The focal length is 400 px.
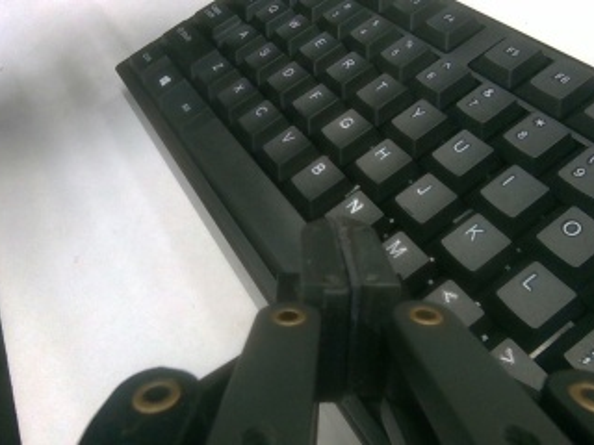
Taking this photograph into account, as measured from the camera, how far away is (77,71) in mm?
229

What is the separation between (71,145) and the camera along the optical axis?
19.8 centimetres

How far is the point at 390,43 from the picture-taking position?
6.14 inches

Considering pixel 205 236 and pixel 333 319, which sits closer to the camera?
pixel 333 319

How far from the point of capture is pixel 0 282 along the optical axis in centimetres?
16.5

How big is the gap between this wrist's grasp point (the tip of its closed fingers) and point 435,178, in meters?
0.04

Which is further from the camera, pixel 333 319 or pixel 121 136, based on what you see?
pixel 121 136

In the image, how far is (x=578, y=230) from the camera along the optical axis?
0.335ft

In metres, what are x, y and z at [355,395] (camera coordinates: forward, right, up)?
(0.085, 0.012, -0.037)

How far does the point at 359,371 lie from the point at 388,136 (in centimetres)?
8.5

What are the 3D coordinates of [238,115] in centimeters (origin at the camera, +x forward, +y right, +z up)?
(15.8, -2.3, 4.2)

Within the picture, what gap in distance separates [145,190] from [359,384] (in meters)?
0.13

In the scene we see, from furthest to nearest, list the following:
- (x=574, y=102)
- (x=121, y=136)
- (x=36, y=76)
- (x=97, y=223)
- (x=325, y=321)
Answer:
(x=36, y=76)
(x=121, y=136)
(x=97, y=223)
(x=574, y=102)
(x=325, y=321)

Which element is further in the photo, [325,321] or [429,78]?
[429,78]

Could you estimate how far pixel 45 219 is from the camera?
17.7 centimetres

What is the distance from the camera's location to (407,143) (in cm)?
13.0

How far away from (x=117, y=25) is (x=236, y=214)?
18.4 cm

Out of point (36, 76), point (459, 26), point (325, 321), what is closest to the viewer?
point (325, 321)

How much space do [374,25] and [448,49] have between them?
0.03m

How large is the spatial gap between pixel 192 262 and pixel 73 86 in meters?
0.14

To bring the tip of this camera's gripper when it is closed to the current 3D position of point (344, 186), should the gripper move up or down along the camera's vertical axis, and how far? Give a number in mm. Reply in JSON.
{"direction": "up", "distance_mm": 18}

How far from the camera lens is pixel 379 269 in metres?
0.08

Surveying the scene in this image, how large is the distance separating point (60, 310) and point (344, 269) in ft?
0.41

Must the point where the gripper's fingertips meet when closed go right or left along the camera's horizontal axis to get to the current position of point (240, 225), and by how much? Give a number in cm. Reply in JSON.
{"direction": "left", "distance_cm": 2.8}

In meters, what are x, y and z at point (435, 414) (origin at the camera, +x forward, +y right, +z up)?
(0.052, 0.018, -0.025)

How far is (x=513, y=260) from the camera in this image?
105mm

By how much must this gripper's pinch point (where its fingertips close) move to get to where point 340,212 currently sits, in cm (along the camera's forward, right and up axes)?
(1.0, 0.4, 1.0)
